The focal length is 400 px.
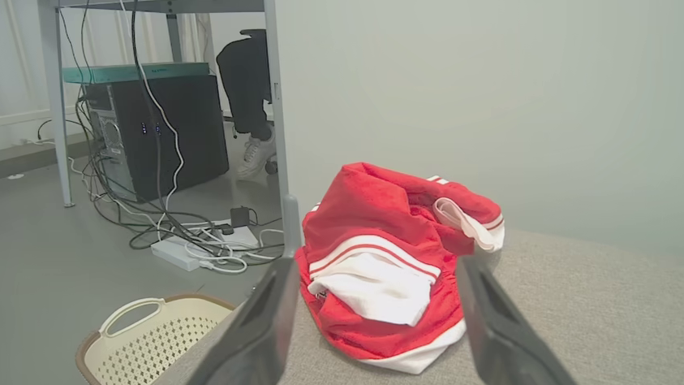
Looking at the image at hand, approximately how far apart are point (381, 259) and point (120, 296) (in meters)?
1.05

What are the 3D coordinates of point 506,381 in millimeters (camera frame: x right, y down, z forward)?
(30, 34, 66)

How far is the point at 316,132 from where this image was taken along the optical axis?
0.95m

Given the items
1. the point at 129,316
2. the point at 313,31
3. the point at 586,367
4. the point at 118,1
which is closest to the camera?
the point at 586,367

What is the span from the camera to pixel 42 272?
4.121 feet

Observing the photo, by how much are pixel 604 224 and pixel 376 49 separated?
56.2 centimetres

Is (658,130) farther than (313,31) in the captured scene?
No

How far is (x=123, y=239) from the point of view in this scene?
4.753 ft

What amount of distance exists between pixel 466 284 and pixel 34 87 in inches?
122.38

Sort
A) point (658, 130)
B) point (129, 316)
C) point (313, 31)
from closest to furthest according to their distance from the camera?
point (658, 130), point (129, 316), point (313, 31)

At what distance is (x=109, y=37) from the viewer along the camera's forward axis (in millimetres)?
2569

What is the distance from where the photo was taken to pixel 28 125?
99.59 inches

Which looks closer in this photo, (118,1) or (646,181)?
(646,181)

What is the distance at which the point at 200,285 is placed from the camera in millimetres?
1133

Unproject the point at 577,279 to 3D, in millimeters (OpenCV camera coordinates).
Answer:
(234, 85, 367)

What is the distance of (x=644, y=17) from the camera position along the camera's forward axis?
0.60 meters

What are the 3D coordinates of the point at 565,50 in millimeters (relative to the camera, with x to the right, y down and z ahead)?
(381, -243, 668)

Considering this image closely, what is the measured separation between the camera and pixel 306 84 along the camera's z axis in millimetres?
924

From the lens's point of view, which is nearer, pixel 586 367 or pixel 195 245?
pixel 586 367

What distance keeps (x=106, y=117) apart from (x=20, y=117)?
3.969 ft

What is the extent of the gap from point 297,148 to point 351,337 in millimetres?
745

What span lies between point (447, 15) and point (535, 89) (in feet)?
0.69

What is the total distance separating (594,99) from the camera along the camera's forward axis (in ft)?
2.18
